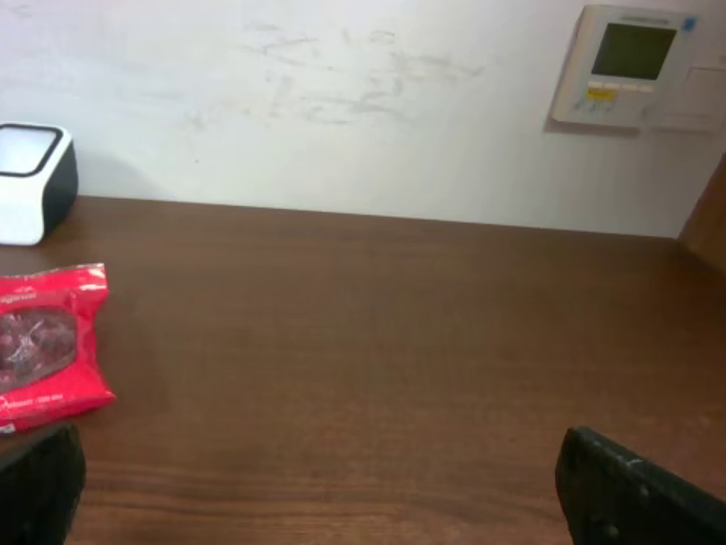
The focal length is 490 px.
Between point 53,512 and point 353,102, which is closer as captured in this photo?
point 53,512

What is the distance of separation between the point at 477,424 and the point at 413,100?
398mm

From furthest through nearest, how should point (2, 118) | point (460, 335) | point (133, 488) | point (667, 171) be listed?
point (667, 171) → point (2, 118) → point (460, 335) → point (133, 488)

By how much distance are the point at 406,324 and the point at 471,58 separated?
337 millimetres

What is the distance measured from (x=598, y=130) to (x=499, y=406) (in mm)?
441

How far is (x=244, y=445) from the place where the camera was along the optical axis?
29.5 centimetres

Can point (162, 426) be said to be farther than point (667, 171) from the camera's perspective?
No

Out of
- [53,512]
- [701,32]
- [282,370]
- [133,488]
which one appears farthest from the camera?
[701,32]

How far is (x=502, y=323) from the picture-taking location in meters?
0.47

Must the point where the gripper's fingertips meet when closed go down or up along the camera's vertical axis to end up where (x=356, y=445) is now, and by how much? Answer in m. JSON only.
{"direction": "down", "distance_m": 0.075}

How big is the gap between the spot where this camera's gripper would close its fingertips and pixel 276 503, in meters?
0.20

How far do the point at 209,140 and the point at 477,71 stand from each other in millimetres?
328

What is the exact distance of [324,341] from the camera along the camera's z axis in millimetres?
398

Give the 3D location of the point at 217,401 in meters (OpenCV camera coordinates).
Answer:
(-0.098, 0.087, 0.322)

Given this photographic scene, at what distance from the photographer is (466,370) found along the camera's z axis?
0.40 metres

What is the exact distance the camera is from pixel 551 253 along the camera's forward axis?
0.62 meters

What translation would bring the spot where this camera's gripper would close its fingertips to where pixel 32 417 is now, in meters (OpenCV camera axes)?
(-0.181, 0.049, 0.170)

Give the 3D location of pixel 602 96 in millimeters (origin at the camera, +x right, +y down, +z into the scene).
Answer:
(291, -216, 624)

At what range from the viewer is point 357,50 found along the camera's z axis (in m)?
0.56

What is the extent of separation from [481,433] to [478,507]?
0.192 feet

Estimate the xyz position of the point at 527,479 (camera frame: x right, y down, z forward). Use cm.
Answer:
(10.0, 12.6, 31.0)

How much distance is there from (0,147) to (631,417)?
62.2 centimetres

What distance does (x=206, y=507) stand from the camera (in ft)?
0.84

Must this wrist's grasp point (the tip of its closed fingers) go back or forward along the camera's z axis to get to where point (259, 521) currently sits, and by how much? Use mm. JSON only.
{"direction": "forward", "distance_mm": 160}

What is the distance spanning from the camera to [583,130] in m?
0.64

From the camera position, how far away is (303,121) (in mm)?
585
